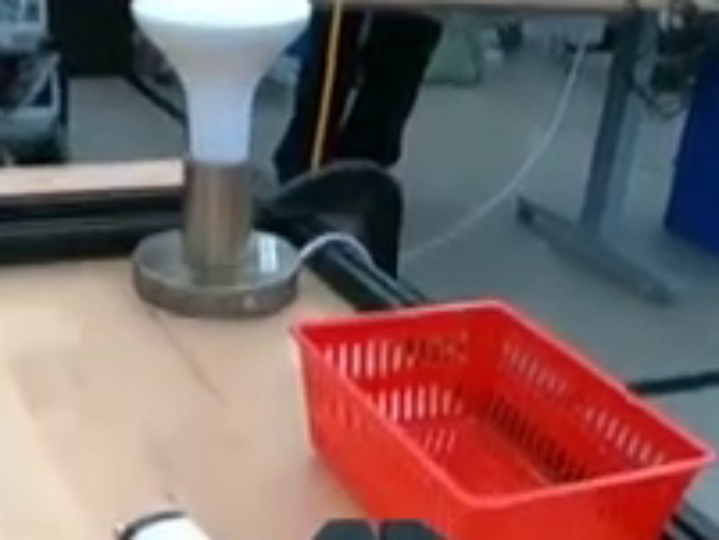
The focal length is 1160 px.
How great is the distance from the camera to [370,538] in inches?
3.82

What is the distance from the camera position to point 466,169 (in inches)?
145.10

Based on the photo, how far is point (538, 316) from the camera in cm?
279.8

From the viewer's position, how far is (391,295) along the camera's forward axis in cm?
65.8

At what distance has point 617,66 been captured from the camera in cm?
301.5

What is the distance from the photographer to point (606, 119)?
3085 mm

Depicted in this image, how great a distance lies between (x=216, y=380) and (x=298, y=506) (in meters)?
0.114

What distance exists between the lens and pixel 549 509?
41.0 centimetres

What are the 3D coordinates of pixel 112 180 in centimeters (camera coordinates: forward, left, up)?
(79.8, 17.2, 6.1)

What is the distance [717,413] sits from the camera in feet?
7.925

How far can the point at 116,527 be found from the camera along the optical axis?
1.472 ft

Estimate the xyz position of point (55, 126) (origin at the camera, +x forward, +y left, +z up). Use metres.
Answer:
(2.264, 0.602, 0.279)

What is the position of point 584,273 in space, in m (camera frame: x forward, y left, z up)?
(3.081, -0.576, -0.017)
